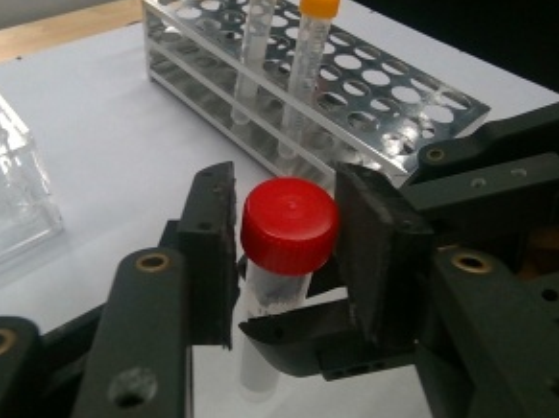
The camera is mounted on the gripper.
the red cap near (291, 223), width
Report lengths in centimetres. 2 cm
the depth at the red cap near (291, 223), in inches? 4 in
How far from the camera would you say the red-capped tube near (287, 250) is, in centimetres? 9 cm
